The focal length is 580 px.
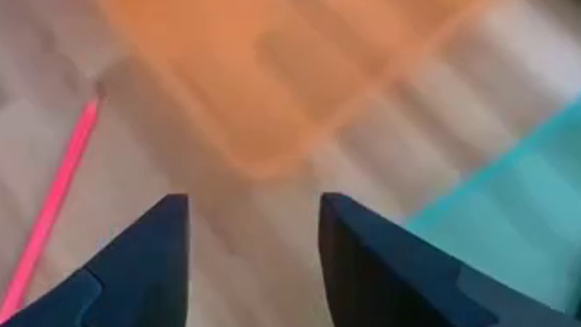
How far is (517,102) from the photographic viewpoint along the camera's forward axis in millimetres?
368

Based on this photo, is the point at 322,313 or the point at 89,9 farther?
the point at 89,9

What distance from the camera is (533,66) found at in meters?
0.38

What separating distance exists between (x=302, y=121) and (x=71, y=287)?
0.29 m

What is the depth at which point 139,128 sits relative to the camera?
339mm

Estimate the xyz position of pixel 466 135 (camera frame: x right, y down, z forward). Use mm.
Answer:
(102, -17, 358)

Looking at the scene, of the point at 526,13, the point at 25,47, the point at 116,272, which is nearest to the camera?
the point at 116,272

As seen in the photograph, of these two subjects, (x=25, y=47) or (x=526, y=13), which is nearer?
(x=25, y=47)

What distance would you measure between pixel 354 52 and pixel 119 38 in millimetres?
150

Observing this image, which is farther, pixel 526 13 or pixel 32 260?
pixel 526 13

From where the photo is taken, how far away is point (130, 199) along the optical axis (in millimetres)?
327

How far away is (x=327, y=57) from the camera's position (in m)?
0.36

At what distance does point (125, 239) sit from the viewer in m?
0.08

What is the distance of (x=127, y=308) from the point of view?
6.3cm

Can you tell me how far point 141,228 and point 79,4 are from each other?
0.32 m

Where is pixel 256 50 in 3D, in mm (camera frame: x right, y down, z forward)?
(-22, -71, 361)

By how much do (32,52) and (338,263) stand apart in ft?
1.03

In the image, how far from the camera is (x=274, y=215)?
333 mm

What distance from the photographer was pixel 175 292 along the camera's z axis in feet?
0.27

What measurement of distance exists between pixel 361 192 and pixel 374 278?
260mm

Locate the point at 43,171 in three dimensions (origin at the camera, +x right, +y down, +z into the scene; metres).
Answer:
(-0.147, 0.005, 0.325)

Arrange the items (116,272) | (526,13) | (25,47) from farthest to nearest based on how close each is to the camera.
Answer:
(526,13) → (25,47) → (116,272)
